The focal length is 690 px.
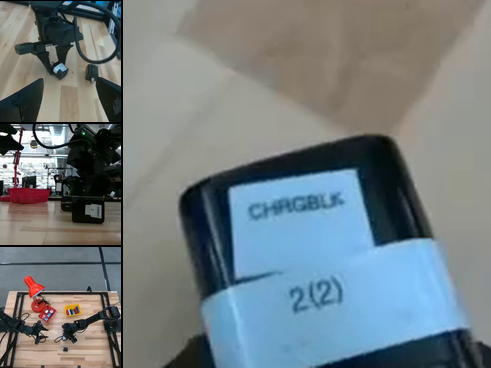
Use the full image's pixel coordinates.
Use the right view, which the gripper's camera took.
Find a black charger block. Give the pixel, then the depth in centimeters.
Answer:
[330, 298], 8.3 centimeters

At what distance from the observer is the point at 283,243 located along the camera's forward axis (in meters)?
0.09

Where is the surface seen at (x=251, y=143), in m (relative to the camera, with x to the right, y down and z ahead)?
(-0.010, -0.007, 0.127)

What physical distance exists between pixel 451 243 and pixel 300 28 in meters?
0.05

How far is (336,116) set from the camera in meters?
0.13

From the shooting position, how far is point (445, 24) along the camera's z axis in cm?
13.8

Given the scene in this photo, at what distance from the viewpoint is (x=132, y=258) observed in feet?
0.39

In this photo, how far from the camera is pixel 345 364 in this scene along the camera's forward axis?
0.08 metres

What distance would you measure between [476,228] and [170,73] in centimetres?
6.3

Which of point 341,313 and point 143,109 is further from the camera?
point 143,109

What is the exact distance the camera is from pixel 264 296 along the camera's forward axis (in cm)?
8.2

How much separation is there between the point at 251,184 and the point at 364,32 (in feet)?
0.19

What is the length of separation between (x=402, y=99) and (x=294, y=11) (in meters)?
0.03

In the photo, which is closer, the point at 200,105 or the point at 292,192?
the point at 292,192

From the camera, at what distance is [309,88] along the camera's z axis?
5.18 inches

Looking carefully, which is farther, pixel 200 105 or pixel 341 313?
pixel 200 105

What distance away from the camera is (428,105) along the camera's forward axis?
13.1cm

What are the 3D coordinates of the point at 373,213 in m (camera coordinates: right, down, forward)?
(0.008, 0.004, 0.088)
